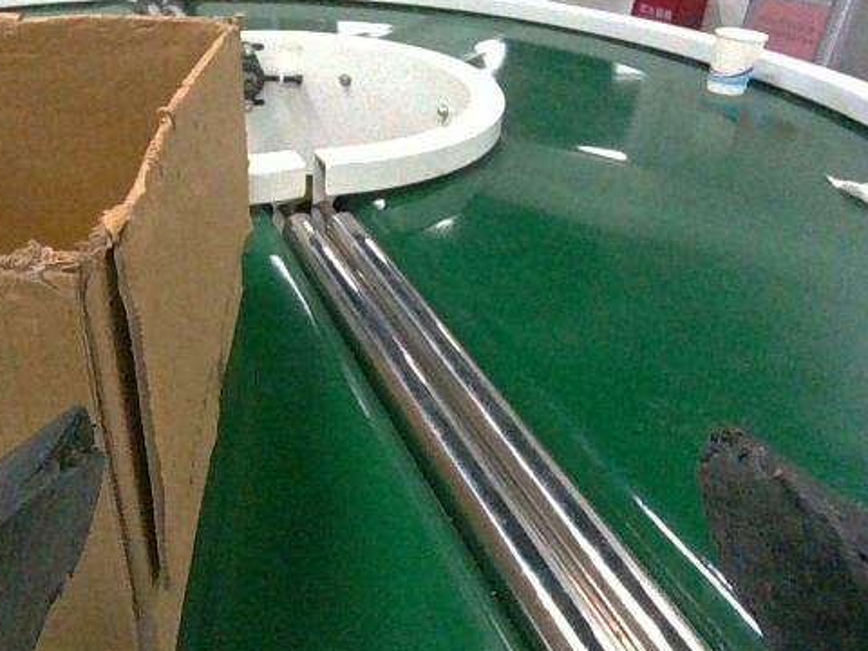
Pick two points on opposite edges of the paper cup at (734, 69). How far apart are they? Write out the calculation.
Actual span ≈ 9.7 cm
Opposite edges: (731, 94), (741, 30)
Apparent span = √((741 - 731)² + (94 - 30)²) = 65 px
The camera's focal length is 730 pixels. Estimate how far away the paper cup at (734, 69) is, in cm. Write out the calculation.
Distance = focal length · actual span / apparent span = 730 · 9.7 / 65 = 108.9 cm
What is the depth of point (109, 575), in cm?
22.2
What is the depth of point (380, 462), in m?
0.414
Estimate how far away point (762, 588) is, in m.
0.087
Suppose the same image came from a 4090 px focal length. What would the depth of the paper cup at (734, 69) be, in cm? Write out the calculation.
Distance = focal length · actual span / apparent span = 4090 · 9.7 / 65 = 610.4 cm
